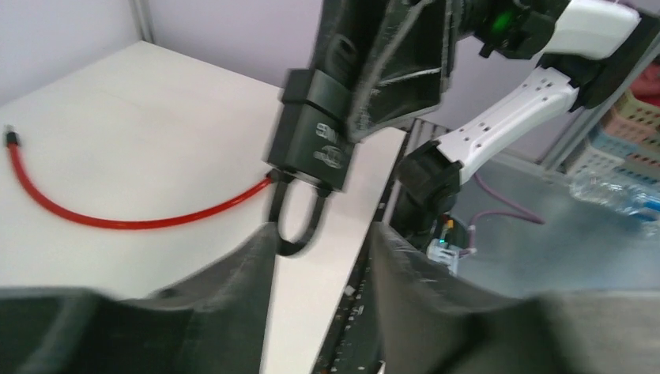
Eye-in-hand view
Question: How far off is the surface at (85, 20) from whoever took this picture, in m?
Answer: 0.72 m.

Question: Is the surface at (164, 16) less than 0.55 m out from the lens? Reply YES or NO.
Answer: NO.

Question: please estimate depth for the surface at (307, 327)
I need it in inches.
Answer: 17 in.

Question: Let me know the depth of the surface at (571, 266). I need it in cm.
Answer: 56 cm.

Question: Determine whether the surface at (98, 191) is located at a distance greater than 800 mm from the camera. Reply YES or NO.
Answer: NO.

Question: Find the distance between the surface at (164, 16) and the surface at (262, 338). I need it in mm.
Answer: 954 mm.

